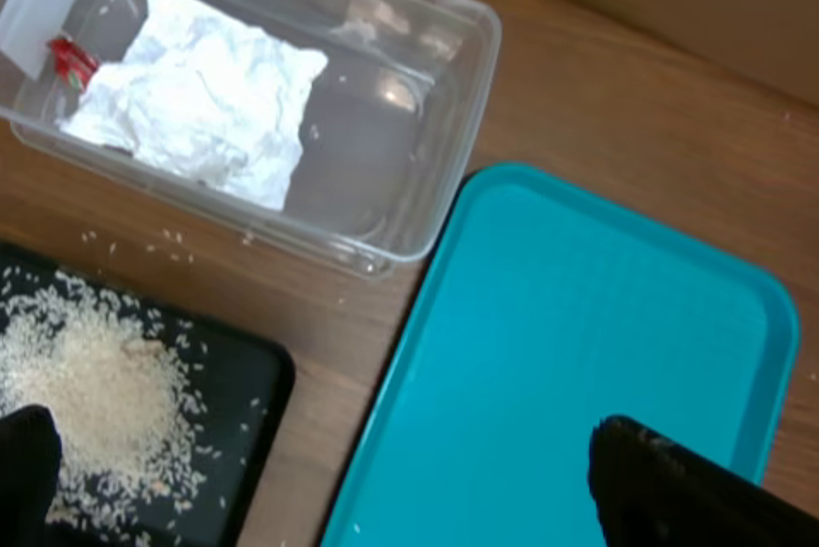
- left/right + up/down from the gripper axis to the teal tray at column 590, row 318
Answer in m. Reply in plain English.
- In the end effector's frame, pointing the fingers straight at the teal tray at column 590, row 318 calls for a shift of 0.214 m right and 0.184 m down.
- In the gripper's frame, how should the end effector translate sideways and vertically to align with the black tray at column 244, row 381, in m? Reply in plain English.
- Aligning the claw with the black tray at column 244, row 381 in the end effector's frame takes 0.063 m left and 0.209 m down.
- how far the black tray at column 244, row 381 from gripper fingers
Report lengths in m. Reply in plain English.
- The Euclidean distance from the gripper fingertips to the black tray at column 244, row 381 is 0.340 m.
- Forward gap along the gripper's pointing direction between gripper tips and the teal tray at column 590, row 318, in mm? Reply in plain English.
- Projected onto the approach axis, the distance from the fingertips to the teal tray at column 590, row 318 comes to 309 mm.
